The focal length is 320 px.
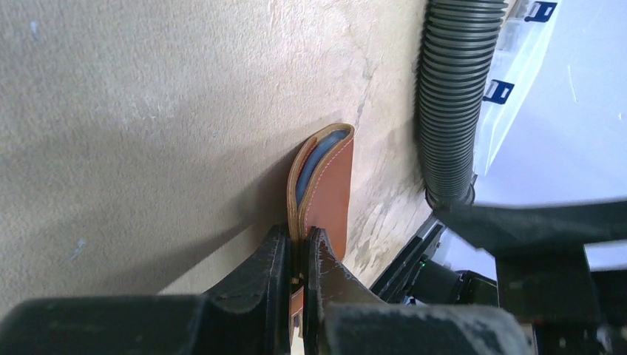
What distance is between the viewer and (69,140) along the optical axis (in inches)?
3.17

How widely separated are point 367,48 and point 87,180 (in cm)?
14.4

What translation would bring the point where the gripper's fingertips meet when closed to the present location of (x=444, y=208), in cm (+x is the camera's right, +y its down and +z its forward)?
(7.7, -0.8, 2.7)

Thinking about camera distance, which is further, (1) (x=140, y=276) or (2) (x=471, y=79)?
(2) (x=471, y=79)

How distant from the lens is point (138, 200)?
10.2 cm

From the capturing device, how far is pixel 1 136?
70mm

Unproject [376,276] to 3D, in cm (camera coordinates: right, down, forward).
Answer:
(6.8, 11.3, 37.1)

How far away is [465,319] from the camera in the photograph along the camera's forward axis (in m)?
0.032

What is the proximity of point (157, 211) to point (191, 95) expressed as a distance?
41 millimetres

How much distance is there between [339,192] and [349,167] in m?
0.016

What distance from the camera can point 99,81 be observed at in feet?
0.266

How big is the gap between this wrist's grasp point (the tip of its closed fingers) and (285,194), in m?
0.025

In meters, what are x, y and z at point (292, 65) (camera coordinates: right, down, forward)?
(-0.011, -0.048, 0.133)

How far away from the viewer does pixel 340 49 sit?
0.154m

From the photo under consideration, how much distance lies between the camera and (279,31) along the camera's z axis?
12.1 centimetres

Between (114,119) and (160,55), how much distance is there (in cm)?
2.2

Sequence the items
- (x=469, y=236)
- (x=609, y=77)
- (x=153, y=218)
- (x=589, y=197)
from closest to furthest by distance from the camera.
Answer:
1. (x=153, y=218)
2. (x=469, y=236)
3. (x=609, y=77)
4. (x=589, y=197)

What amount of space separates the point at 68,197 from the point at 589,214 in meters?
0.229

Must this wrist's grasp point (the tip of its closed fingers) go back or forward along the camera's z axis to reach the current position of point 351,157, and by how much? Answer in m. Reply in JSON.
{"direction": "forward", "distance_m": 0.034}

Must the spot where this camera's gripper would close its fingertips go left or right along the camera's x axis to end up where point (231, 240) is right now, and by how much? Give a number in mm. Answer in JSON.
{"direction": "left", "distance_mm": 32}

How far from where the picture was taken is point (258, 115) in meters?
0.129

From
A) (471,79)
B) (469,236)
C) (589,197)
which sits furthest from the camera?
(589,197)

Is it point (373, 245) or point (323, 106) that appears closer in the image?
point (323, 106)

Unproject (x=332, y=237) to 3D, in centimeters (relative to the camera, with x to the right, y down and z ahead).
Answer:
(0.8, 3.5, 19.4)

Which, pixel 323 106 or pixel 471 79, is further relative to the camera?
pixel 471 79

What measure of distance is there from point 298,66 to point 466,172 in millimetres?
226

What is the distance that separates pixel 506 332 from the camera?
0.031 metres
